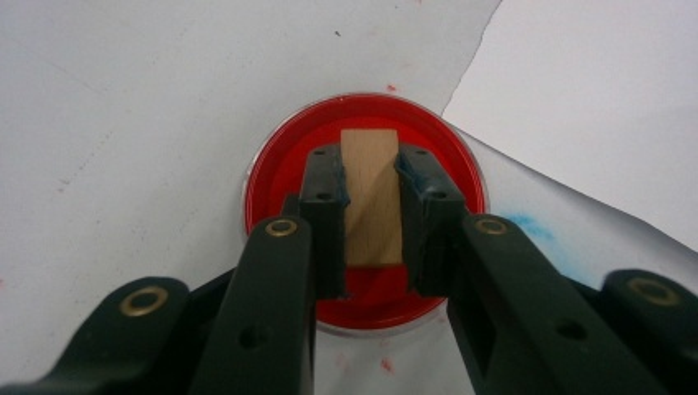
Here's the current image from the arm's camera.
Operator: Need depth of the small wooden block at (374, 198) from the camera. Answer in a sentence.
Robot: That's 10.1 cm.
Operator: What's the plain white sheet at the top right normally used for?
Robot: It looks like paper, which is normally used for writing, drawing or printing on.
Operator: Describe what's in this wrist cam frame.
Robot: A black two-finger gripper holds a light wooden block over a round dish of red material on a white, lightly stained surface.
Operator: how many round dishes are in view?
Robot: Just one
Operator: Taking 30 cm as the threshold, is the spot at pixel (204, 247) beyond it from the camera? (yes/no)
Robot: no
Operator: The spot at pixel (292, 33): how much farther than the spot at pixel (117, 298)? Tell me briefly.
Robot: Looks like 8.4 cm.
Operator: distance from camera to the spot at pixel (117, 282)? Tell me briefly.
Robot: Close to 12.3 cm.
